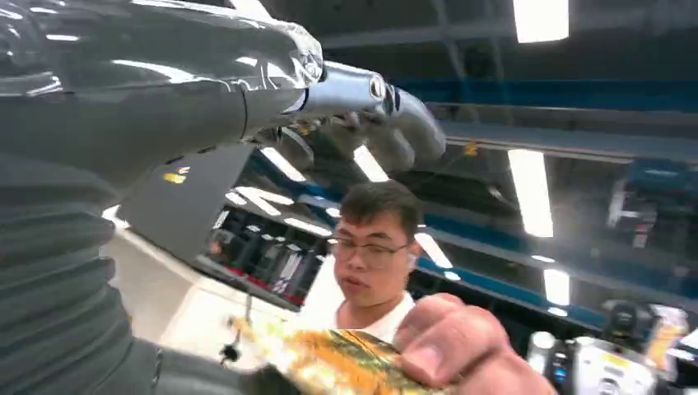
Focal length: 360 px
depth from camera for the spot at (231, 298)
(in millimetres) The camera is 544 mm from the spot at (231, 298).
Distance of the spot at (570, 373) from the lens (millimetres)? 1659 mm.
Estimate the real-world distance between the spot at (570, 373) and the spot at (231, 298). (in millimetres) About 1782 mm, straight-line.
